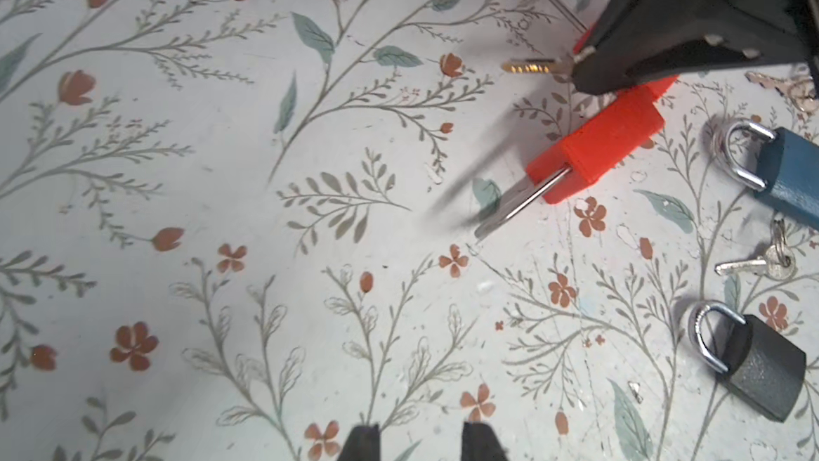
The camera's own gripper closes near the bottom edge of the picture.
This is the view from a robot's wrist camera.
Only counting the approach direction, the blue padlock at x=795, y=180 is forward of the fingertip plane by 0.136 m.
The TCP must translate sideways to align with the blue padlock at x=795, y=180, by 0.181 m right.
